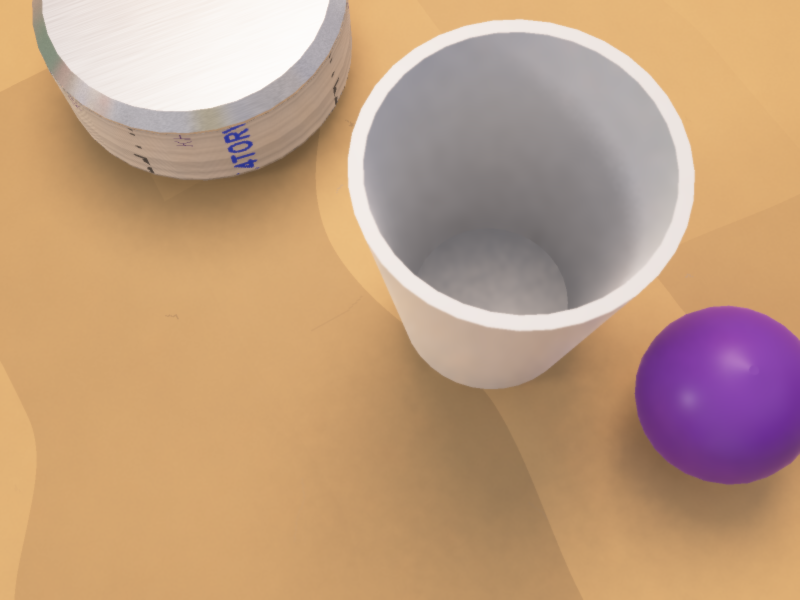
Which has the larger distance to the camera, the ball at pixel (722, 395) or the point at (29, 180)?
point at (29, 180)
Let me know the depth of the cup at pixel (516, 193). (Unit: cm) Digits only.
26.2
Report the depth value at the point at (381, 256). (Unit: cm) Digits only.
19.2
Checking: how far is the point at (451, 216) from my camera right now, in cm? Digits only.
26.8
What's the camera's distance to the point at (142, 305), in cm? Digits only.
27.6
the camera and the point at (754, 229) less than 10 centimeters apart?
No.
how far the ball at pixel (722, 395) from the cup at pixel (516, 193)
(Unit: cm) Digits only.
7.4
The point at (128, 473) is how far from the camera, in cm? Digits only.
26.0
